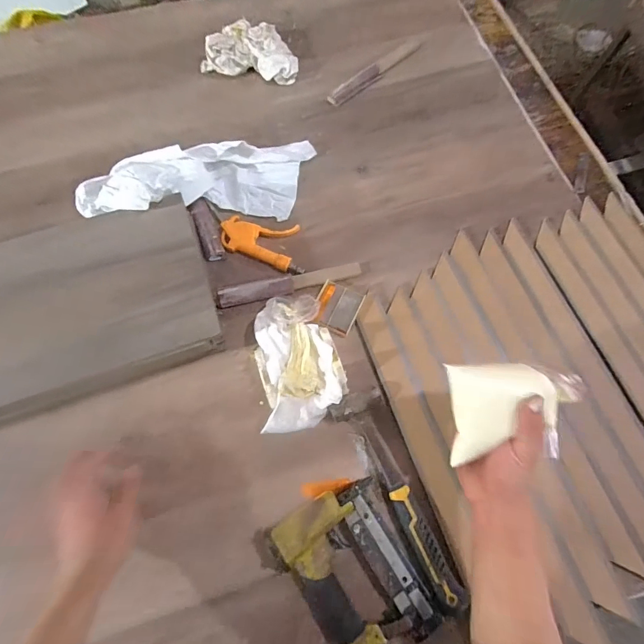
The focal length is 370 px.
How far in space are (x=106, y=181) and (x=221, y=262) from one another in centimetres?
21.4

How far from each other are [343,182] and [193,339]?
38.6 cm

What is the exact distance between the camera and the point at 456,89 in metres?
0.707

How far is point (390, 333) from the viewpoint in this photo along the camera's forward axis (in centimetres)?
55.8

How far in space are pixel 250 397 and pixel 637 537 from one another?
1.744 ft

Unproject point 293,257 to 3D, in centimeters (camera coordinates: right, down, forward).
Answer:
(-4.6, -10.4, 60.5)

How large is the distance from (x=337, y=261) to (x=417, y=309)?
5.89 inches

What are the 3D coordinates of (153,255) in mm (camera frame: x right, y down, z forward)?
(-241, -95, 535)

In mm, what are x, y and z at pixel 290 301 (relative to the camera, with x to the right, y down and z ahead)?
(-48, -31, 569)

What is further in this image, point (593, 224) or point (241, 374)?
point (593, 224)

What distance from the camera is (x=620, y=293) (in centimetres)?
57.7

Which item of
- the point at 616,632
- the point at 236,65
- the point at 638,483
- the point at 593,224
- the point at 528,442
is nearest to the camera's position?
the point at 528,442

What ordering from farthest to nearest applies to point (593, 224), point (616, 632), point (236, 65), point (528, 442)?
point (616, 632) → point (236, 65) → point (593, 224) → point (528, 442)

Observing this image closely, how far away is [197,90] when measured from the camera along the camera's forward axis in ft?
2.474

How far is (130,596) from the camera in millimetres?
462

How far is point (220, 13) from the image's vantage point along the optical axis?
2.356 ft

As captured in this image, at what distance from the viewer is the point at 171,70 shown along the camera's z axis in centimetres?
75.7

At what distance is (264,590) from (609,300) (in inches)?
25.00

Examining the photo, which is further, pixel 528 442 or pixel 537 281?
pixel 537 281

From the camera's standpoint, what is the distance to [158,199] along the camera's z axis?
0.530m

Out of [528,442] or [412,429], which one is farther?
[412,429]

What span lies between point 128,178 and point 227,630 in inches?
24.71

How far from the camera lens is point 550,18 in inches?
75.76
